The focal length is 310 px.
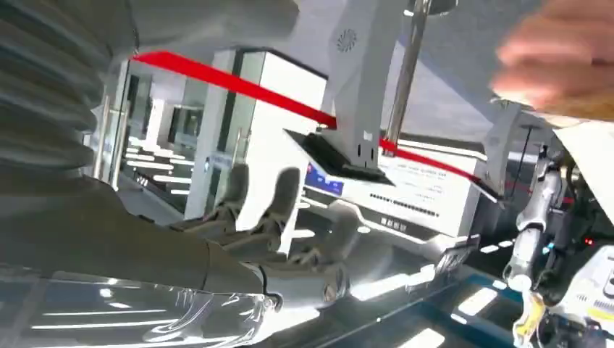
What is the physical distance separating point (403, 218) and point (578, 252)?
5.38 meters

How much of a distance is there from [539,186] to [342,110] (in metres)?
1.02

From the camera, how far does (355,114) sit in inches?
46.74

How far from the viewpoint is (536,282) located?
1439 mm

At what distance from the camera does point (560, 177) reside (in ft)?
4.72

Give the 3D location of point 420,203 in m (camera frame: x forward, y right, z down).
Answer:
(6.455, 2.334, 0.556)

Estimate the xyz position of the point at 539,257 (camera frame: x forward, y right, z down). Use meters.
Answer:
(1.439, 1.076, 0.377)

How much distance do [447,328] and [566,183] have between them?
101.59 inches

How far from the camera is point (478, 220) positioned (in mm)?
6393

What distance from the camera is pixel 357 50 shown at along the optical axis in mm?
1188

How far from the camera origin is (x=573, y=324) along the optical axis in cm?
142.1

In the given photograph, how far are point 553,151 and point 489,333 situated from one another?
255.6 cm

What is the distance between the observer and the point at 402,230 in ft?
21.85

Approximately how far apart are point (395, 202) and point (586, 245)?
5.42 meters

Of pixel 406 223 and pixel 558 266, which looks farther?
pixel 406 223

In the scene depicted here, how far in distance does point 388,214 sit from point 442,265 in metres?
2.52

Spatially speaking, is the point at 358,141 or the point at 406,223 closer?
the point at 358,141

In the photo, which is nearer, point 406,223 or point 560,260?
point 560,260

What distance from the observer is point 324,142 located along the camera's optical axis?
1.26 meters

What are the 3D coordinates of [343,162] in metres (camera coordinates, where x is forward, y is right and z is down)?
(1.201, 0.139, -0.055)

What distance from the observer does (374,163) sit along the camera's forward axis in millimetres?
1289
